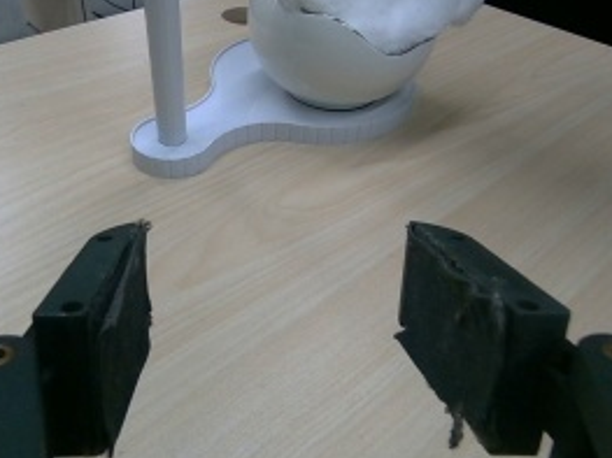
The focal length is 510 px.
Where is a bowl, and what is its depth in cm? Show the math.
Pixel: (331, 59)
Edges: (250, 29), (401, 83)
Apparent size = √((401 - 250)² + (83 - 29)²) = 160 px
Real size ≈ 11.1 cm
Depth = focal length · real size / apparent size = 510 · 11.1 / 160 = 35.4 cm
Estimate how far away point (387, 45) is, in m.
0.325
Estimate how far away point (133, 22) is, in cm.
52.8
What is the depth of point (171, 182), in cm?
33.3
